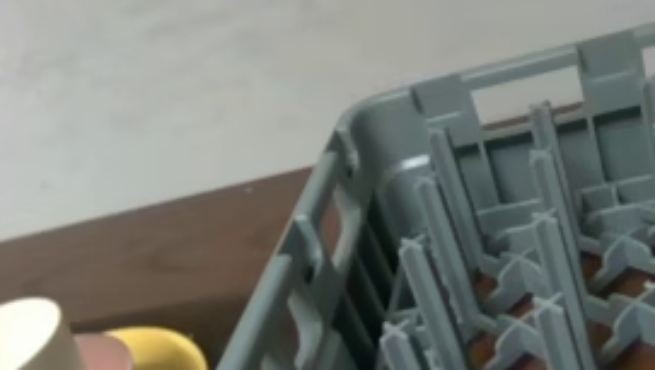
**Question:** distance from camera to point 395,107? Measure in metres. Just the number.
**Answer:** 0.453

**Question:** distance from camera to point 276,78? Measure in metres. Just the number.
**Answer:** 0.617

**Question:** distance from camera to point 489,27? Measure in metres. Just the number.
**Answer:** 0.558

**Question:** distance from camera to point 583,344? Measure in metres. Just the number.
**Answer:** 0.330

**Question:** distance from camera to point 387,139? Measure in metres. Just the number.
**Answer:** 0.458

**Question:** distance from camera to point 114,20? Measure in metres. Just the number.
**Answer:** 0.628

